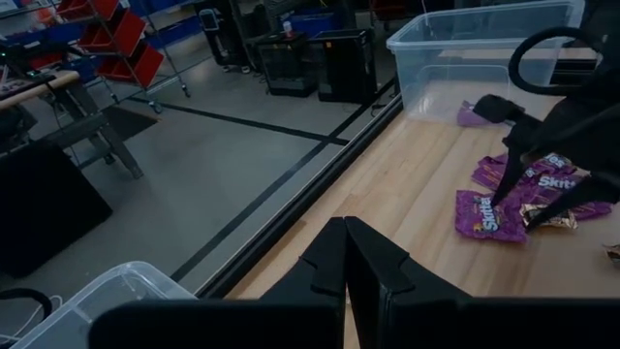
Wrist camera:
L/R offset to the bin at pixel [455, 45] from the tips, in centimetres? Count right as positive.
20
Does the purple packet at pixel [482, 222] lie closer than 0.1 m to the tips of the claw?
nope
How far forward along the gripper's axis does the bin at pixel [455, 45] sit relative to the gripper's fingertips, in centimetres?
39
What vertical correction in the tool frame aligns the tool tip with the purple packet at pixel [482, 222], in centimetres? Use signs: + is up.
-12
